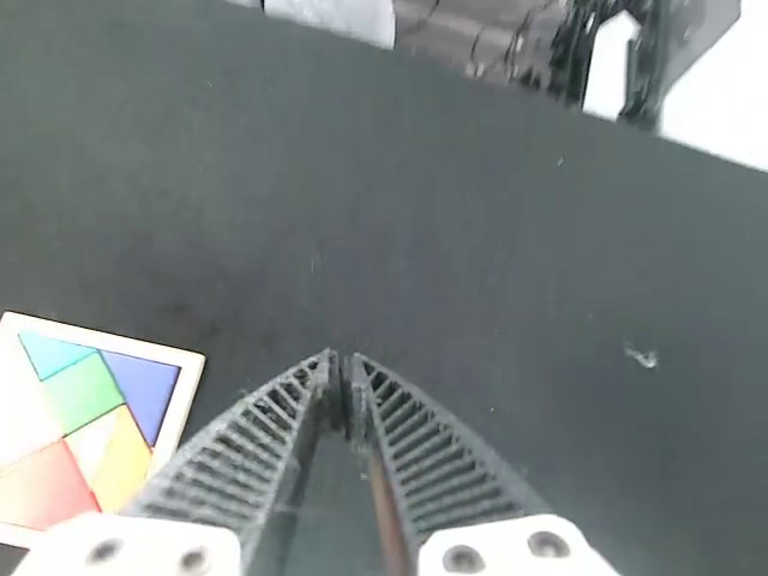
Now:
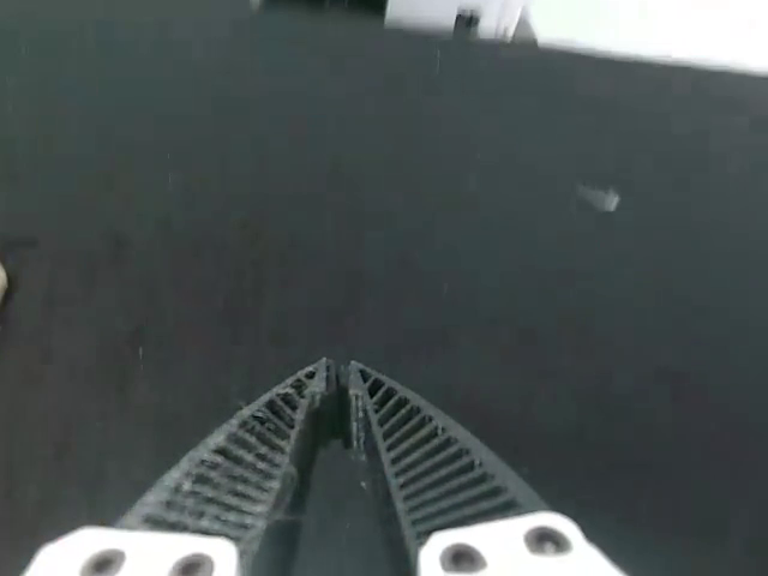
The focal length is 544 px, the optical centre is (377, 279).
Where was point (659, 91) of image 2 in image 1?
[723, 236]
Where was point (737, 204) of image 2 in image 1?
[735, 368]
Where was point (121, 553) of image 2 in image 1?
on the gripper
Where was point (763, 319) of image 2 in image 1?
[703, 473]
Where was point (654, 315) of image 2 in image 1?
[623, 451]
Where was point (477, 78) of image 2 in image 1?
[563, 199]
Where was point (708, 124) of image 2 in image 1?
[752, 279]
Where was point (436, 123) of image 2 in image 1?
[515, 245]
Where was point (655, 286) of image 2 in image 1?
[634, 427]
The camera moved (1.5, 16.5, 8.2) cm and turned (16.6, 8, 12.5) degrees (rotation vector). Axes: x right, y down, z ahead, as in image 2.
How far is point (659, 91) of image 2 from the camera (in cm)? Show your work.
Match in image 1: (723, 236)
Lens distortion: small
Corrected for the turn = (723, 236) rotated by (-16.6, -8, -12.5) degrees = (625, 330)
Disparity in y = 330 - 91 = 239 px
Pixels from centre = 330 - 279 = 51 px
Depth = (focal length · move down - pixels from centre · move ahead) / disparity = (544 · 16.5 - 51 · 8.2) / 239 = (8976 - 418.2) / 239 = 8557.8 / 239 = 35.8 cm
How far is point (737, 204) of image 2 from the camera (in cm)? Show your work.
Match in image 1: (735, 368)
Lens distortion: small
Corrected for the turn = (735, 368) rotated by (-16.6, -8, -12.5) degrees = (682, 452)
Disparity in y = 452 - 204 = 248 px
Pixels from centre = 452 - 279 = 173 px
Depth = (focal length · move down - pixels from centre · move ahead) / disparity = (544 · 16.5 - 173 · 8.2) / 248 = (8976 - 1418.6) / 248 = 7557.4 / 248 = 30.5 cm
